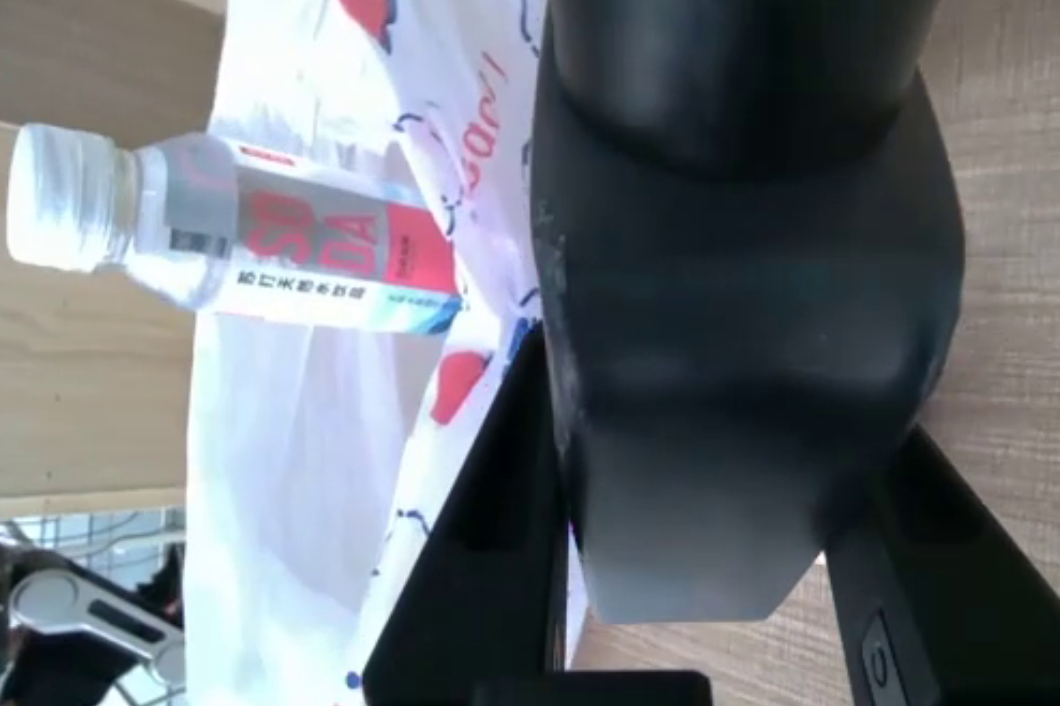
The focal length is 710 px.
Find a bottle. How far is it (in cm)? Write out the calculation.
Pixel: (262, 234)
Edge pixels: (218, 309), (256, 148)
Size in the image = √((256 − 218)² + (309 − 148)²) = 165 px
Physical size ≈ 5.3 cm
Distance from the camera = focal length × physical size / size in the image = 710 × 5.3 / 165 = 22.8 cm
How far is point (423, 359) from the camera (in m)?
0.36
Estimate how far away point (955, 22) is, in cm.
22.0
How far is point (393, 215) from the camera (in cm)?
25.0
